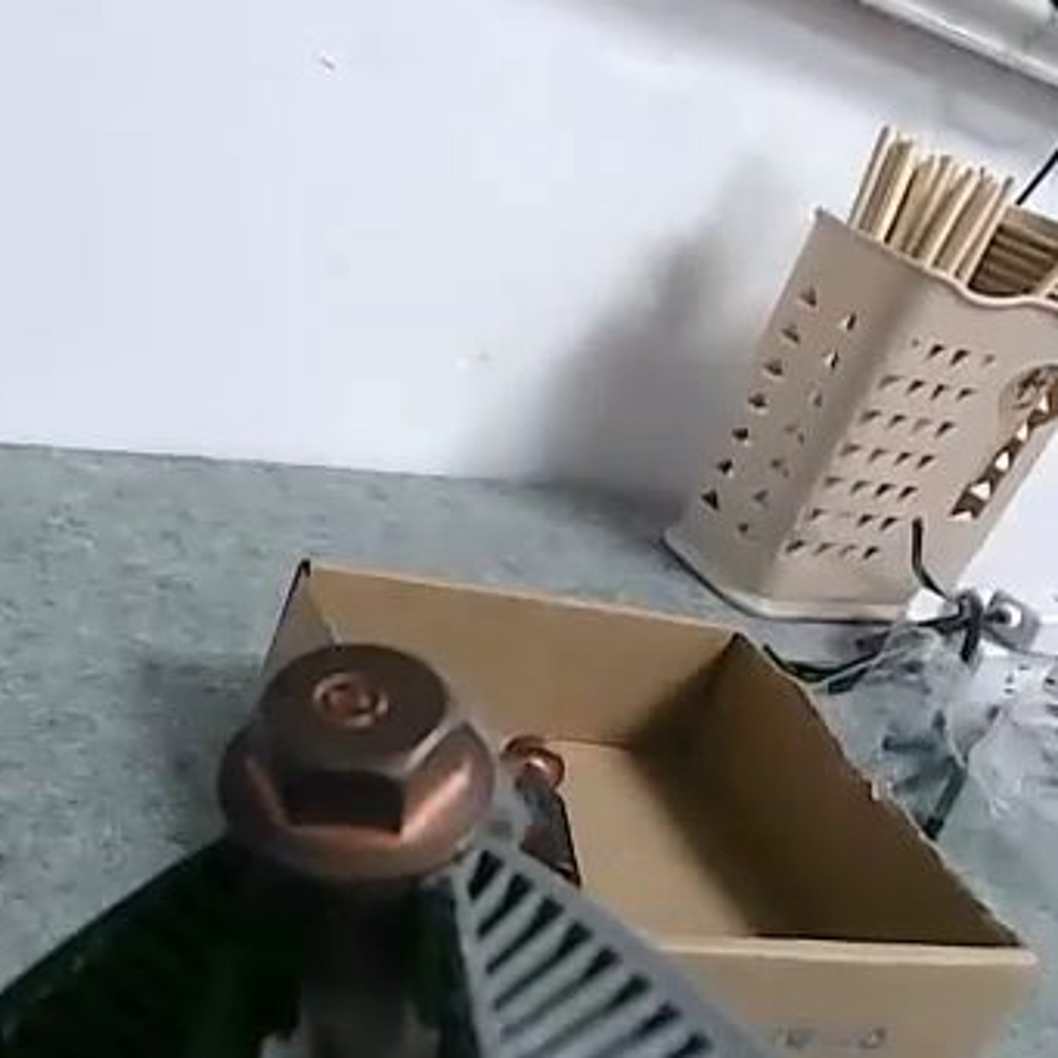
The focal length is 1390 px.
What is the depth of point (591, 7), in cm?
53.3
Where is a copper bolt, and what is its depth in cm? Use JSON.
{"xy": [355, 767], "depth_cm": 10.8}
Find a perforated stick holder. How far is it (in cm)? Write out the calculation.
Pixel: (913, 395)
Edge pixels: (807, 616), (964, 285)
Span in pixels = √((964 - 807)² + (616 - 285)²) = 366 px
Actual span ≈ 15.7 cm
Depth = focal length × actual span / span in pixels = 1390 × 15.7 / 366 = 59.6 cm
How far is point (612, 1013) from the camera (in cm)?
9.8
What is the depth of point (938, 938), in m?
0.358
